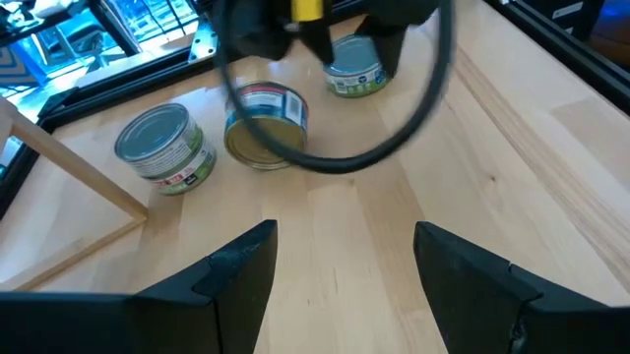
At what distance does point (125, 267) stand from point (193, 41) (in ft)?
1.31

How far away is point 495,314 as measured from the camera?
0.07 metres

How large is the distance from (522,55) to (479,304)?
35.9 centimetres

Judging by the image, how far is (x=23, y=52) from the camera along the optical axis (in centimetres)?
271.5

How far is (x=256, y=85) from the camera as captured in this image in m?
0.29

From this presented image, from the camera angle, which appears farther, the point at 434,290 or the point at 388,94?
the point at 388,94

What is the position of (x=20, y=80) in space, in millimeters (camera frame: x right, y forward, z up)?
(-2711, 2874, 912)

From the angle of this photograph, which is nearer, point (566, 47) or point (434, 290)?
point (434, 290)

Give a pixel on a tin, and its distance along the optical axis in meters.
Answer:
(267, 122), 0.278 meters

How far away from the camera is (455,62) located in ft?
1.18

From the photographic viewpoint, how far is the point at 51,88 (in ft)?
9.27

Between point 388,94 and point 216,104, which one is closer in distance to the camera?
point 388,94

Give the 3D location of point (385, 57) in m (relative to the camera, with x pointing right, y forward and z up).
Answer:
(0.052, 0.247, 0.095)

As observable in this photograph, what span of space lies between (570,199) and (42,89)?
3877mm

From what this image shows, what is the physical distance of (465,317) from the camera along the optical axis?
0.252 ft

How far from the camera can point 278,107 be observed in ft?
0.92

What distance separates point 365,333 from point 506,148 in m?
0.19

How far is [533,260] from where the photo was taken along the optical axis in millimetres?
217
